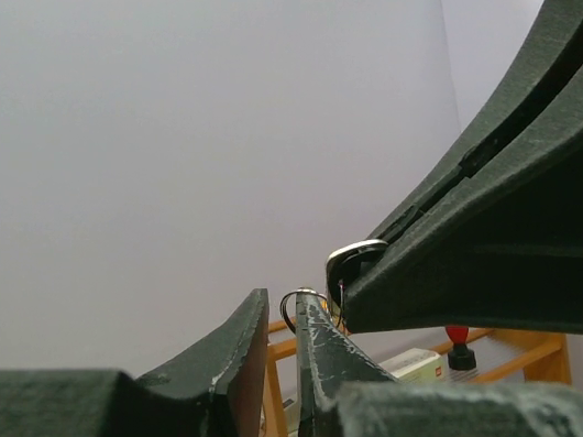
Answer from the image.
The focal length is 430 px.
Along the viewing direction, how far away is pixel 235,51?
1: 0.651 m 2: 0.458 m
1: 0.651 m
Depth estimate for pixel 527,179, please.
1: 0.094 m 2: 0.164 m
1: 0.094 m
Depth-wise, pixel 224,367 or pixel 405,260: which comes first?
1: pixel 405,260 2: pixel 224,367
2: pixel 224,367
Need the farther of pixel 237,427 and pixel 39,388 from the camera.
1: pixel 39,388 2: pixel 237,427
2: pixel 237,427
How far are pixel 527,179 and pixel 405,260 from each other?
1: 0.100 m 2: 0.019 m 3: 0.058 m 4: 0.033 m
4: 0.033 m
Tell me the distance between the camera and pixel 58,156.
1: 1.183 m 2: 2.535 m 3: 0.258 m 4: 0.552 m
4: 0.552 m
Give the 3D distance separating pixel 224,367 and pixel 58,156.
1: 0.276 m 2: 0.559 m
2: 0.559 m
